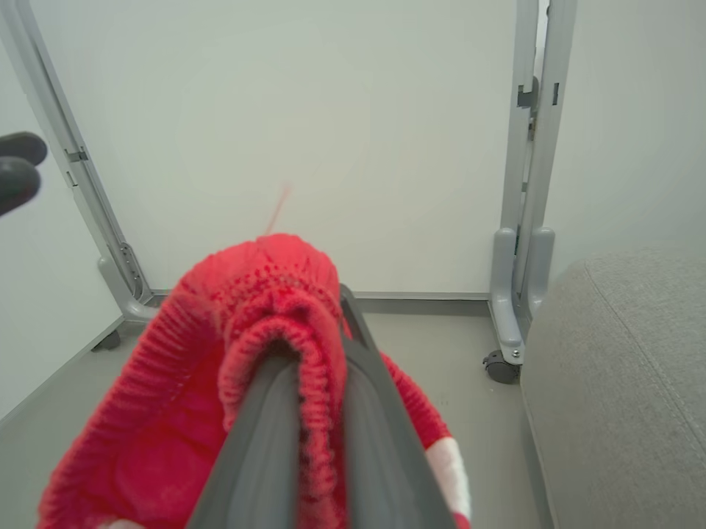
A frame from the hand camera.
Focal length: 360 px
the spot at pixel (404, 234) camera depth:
80.5 cm
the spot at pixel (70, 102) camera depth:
75.6 cm
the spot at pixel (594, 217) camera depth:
72.6 cm
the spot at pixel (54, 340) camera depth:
71.5 cm
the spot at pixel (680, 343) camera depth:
31.9 cm
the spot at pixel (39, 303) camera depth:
68.1 cm
